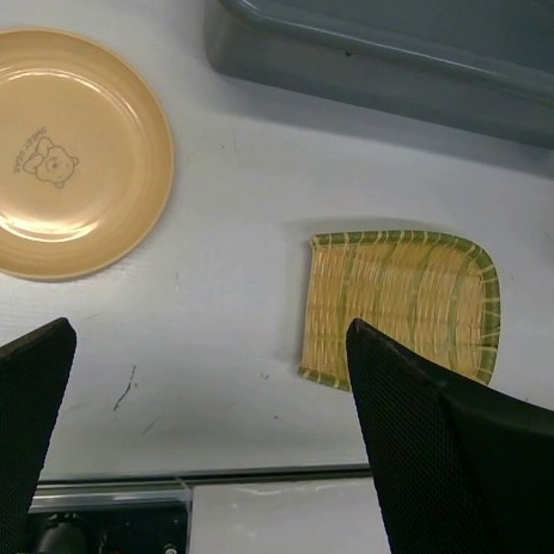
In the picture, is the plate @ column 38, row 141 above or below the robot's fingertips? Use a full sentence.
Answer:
In the picture, the plate @ column 38, row 141 is above the robot's fingertips.
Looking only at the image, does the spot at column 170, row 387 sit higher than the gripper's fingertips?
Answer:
No.
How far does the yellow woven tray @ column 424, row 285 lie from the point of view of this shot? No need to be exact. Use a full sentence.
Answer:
The yellow woven tray appears at a camera distance of 47 centimetres.
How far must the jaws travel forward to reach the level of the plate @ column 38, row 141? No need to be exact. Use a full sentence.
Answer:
Looking down the gripper's axis, the fingertips are behind the plate @ column 38, row 141 by 24 centimetres.
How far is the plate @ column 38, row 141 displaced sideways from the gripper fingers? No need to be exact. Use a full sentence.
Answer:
To line the gripper up with the plate @ column 38, row 141, it needs to move 15 centimetres to the left.
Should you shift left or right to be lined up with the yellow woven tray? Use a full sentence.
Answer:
The side of the gripper that the yellow woven tray is on is the right.
